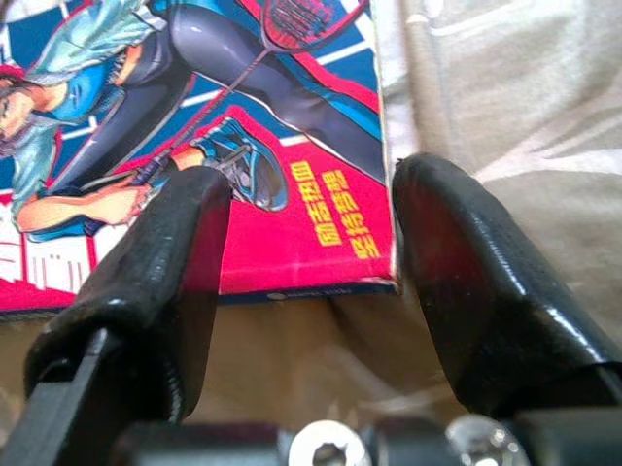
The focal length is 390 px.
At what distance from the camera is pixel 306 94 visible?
12.2 cm

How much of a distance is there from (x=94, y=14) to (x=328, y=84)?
0.128m

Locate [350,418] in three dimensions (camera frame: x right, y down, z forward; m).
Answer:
(0.012, 0.057, 0.116)

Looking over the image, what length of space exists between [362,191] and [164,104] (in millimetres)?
85

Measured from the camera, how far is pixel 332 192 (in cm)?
11.0

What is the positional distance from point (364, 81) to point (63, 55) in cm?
14.5

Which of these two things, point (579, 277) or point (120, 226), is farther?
point (120, 226)

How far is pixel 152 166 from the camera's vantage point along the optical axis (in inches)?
5.39

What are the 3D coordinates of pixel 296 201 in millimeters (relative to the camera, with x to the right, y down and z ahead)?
(-3, -8, 113)

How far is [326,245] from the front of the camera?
0.105 metres

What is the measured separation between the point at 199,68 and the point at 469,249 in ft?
0.393

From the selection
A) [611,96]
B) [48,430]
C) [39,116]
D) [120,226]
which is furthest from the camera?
[39,116]

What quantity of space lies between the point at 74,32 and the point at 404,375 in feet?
0.658

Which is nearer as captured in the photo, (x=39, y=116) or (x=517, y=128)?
(x=517, y=128)

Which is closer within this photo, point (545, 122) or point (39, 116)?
point (545, 122)

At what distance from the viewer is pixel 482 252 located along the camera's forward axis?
62 millimetres

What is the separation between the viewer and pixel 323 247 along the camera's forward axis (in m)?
0.105

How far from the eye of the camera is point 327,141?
115 mm

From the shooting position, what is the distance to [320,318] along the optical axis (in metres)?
0.112

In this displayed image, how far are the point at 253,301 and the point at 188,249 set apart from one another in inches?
2.07

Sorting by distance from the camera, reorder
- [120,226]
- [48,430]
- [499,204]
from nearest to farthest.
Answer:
1. [48,430]
2. [499,204]
3. [120,226]

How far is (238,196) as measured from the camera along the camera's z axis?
12.0 cm

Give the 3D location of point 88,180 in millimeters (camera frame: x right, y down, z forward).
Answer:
(-83, -19, 146)
